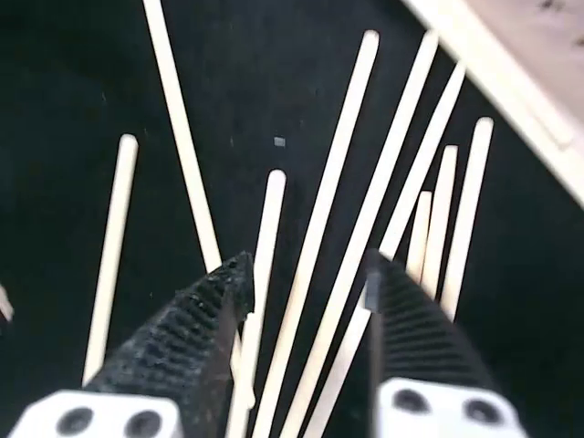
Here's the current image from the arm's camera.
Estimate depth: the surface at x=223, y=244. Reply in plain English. The distance from the camera to the surface at x=223, y=244 is 152 millimetres.
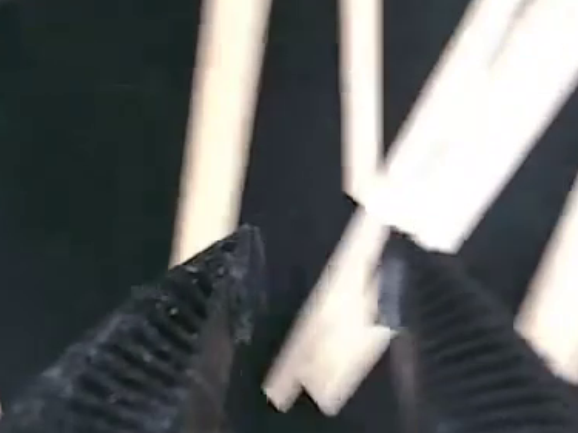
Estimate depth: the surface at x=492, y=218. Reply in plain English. The distance from the camera to the surface at x=492, y=218 is 169 millimetres.
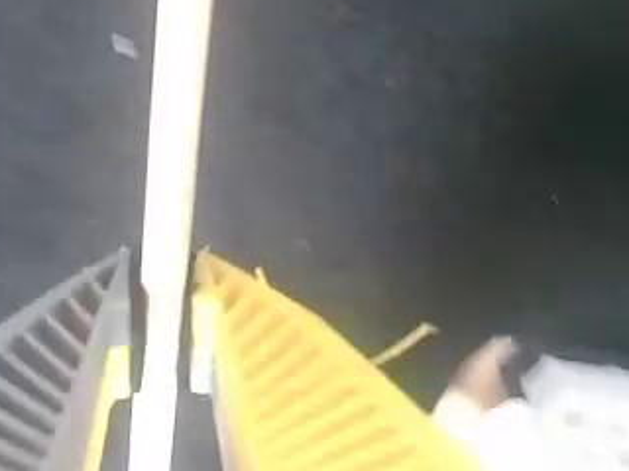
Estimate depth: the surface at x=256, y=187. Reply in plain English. The distance from the camera to the surface at x=256, y=187 is 210 millimetres.
